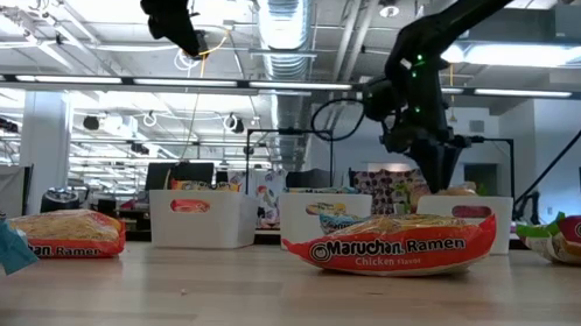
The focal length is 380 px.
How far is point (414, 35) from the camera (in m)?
0.613
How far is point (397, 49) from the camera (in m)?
0.626
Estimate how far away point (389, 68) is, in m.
0.640
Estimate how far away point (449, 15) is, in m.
0.593
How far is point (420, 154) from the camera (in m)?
0.606
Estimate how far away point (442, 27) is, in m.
0.599
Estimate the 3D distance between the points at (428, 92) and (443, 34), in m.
0.093
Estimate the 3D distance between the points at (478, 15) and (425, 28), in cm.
7.8
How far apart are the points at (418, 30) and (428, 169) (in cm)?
22.6
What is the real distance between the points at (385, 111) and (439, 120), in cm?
10.2
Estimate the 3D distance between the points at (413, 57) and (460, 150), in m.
0.172
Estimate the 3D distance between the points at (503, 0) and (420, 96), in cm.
17.4
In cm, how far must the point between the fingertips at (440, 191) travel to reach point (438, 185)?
2.4
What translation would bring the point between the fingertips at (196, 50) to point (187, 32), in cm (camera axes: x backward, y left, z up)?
2.4, 0.7, 1.9
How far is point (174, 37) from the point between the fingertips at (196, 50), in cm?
4.1
